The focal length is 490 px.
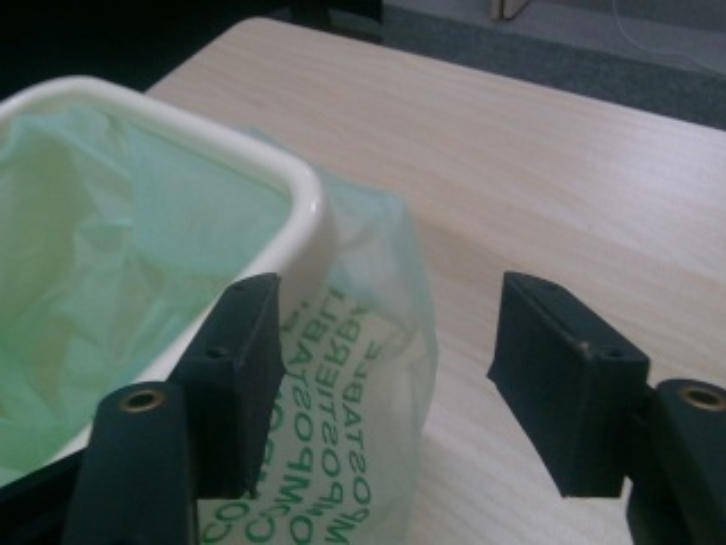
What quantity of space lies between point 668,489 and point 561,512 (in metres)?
0.179

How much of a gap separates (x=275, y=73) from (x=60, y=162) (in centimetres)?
29.6

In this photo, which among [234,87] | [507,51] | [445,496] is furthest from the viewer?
[507,51]

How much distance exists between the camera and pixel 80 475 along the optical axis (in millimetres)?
51

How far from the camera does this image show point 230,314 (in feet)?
0.275

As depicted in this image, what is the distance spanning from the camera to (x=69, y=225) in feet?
0.639

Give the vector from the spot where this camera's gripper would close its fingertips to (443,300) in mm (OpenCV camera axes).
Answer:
(41, 10, 172)

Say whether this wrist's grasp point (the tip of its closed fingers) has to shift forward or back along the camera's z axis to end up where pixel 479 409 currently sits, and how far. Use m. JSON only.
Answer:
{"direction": "forward", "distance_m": 0.134}

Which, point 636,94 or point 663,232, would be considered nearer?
point 663,232

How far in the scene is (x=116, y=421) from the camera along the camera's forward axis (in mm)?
59

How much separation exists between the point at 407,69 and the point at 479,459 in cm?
32.2

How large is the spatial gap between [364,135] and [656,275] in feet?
0.717

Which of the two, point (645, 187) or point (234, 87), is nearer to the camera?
point (645, 187)

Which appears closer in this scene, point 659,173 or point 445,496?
point 445,496

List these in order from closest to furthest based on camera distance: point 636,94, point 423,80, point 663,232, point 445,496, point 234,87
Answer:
1. point 445,496
2. point 663,232
3. point 423,80
4. point 234,87
5. point 636,94

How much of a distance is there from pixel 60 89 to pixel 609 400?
21.3cm

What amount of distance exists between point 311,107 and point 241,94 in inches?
2.94

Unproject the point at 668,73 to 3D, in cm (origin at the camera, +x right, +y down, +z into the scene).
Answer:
(81.3, -53.1, 134.0)

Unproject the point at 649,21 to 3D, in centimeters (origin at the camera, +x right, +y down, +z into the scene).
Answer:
(84.7, -74.2, 148.2)

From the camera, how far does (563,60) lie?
1436mm

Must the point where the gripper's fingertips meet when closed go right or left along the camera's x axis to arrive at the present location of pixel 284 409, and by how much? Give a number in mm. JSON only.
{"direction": "left", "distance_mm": 23}

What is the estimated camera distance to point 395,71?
421 mm

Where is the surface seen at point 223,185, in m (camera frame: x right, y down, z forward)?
(-0.047, -0.029, 0.165)

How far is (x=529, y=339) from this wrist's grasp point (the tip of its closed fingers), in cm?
3.6

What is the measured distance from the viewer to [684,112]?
1.249 meters

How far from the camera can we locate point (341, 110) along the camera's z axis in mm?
401

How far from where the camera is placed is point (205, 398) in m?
0.069
